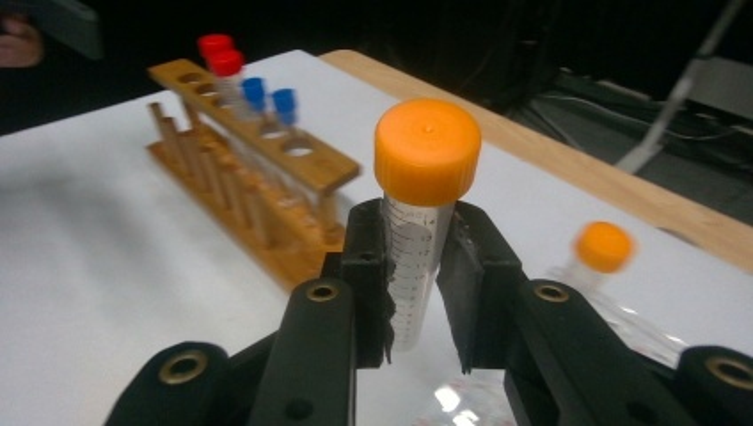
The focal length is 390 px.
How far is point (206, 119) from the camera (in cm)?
45.4
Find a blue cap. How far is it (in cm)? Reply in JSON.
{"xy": [283, 96], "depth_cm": 24.1}
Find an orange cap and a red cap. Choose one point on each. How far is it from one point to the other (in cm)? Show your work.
Orange cap: pixel (427, 146), depth: about 6.0 cm
Red cap: pixel (226, 61), depth: about 25.5 cm
Offset across the image: about 14.0 cm
Depth offset = 25.5 - 6.0 = 19.5 cm
Total distance = sqrt(offset across the image^2 + depth offset^2) = sqrt(14.0^2 + 19.5^2) = 24.0 cm
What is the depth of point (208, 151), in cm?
28.1
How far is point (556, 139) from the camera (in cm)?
158.8
